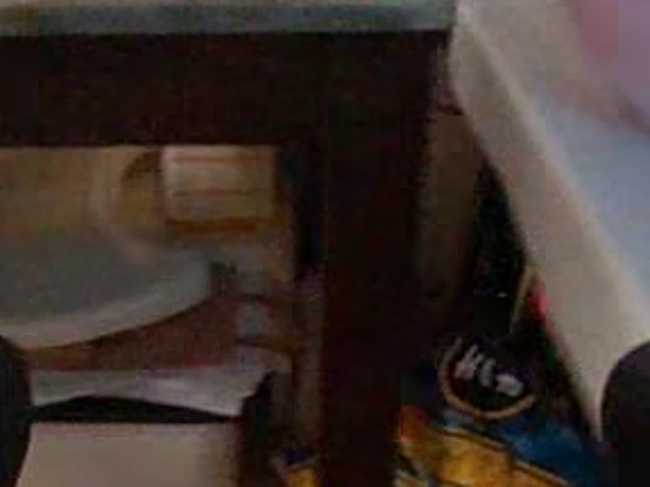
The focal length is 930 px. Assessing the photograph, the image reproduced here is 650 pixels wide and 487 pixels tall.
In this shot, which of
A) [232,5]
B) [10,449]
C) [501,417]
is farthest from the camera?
[501,417]

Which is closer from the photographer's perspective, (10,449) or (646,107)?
(10,449)

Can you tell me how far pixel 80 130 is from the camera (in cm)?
54.0

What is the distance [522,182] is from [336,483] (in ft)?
1.37

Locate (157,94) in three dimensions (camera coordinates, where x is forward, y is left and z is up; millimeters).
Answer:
(522, 93, 83)

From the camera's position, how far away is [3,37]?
1.624ft

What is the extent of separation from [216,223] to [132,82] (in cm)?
57.0

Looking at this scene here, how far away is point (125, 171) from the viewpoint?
117.4 centimetres

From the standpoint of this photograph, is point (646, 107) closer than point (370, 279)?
Yes

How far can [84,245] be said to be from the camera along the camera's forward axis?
1034 millimetres

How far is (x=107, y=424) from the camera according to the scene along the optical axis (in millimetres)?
902

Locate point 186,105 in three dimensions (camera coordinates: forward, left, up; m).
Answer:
(0.527, 0.078, 0.077)

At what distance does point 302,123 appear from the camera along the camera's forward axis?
534 mm

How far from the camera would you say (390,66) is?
20.14 inches

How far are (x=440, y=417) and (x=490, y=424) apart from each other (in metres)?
0.05

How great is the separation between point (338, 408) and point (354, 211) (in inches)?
6.63

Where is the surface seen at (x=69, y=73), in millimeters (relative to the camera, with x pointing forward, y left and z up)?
(512, 140, 93)

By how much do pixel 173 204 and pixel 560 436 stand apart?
0.50 m

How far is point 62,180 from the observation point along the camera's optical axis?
3.791ft

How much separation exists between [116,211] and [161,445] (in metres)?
0.31

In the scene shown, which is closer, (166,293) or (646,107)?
(646,107)

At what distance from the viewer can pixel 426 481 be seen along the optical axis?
3.009ft

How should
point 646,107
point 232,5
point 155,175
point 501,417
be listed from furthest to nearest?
point 155,175
point 501,417
point 232,5
point 646,107
